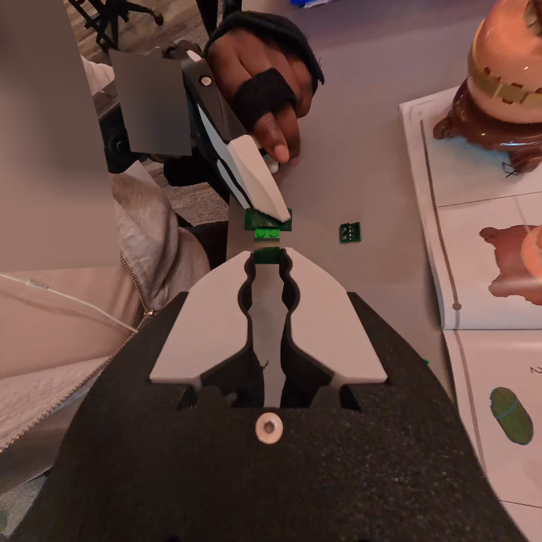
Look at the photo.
which is nearer, the spot at pixel (374, 527) or the spot at pixel (330, 127)
the spot at pixel (374, 527)
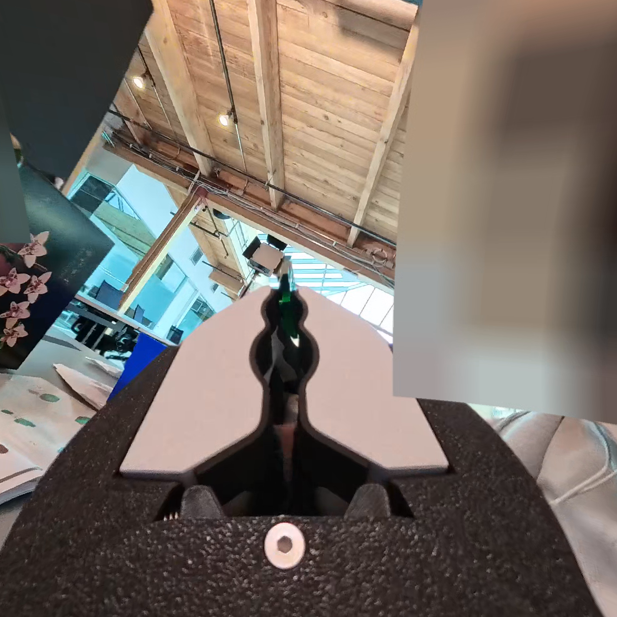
which is nearer, the spot at pixel (251, 344) or the spot at pixel (89, 24)
the spot at pixel (251, 344)
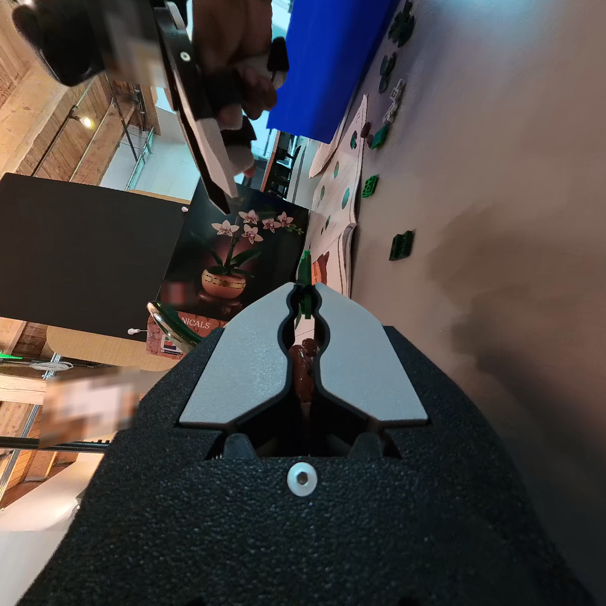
which is nearer, the spot at pixel (174, 201) or the spot at pixel (468, 273)
the spot at pixel (468, 273)
